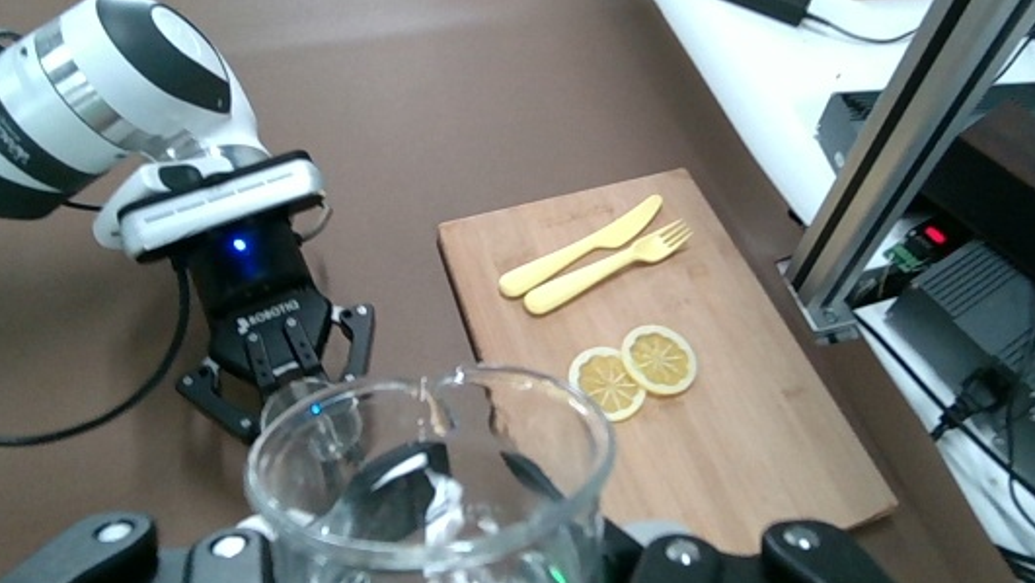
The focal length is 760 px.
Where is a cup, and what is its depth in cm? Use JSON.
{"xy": [429, 505], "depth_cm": 14.2}
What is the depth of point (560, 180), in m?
0.71
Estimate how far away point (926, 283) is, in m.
0.59
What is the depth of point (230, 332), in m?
0.44
